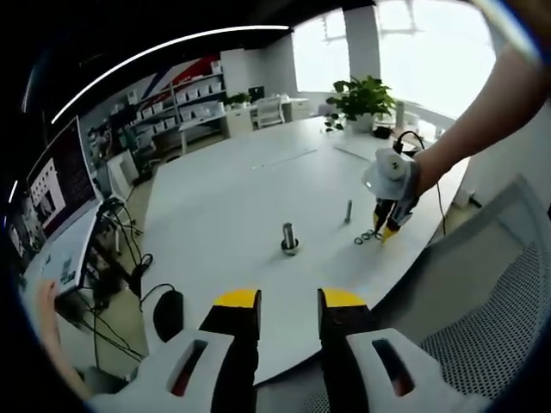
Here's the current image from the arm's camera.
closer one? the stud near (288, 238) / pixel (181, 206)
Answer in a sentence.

The stud near (288, 238) sits closer.

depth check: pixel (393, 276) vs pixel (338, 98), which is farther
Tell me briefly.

Pixel (338, 98), by depth.

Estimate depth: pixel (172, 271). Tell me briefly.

Looks like 34 cm.

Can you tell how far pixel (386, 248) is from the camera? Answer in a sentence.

Pixel (386, 248) sits about 34 cm away.

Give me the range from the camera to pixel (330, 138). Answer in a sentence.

The camera is 89 cm from pixel (330, 138).

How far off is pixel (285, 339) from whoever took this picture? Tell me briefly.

23 cm from the camera.

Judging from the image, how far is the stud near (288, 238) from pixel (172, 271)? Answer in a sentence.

I get 28 cm.

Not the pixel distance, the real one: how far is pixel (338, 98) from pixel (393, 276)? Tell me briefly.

Around 101 cm.

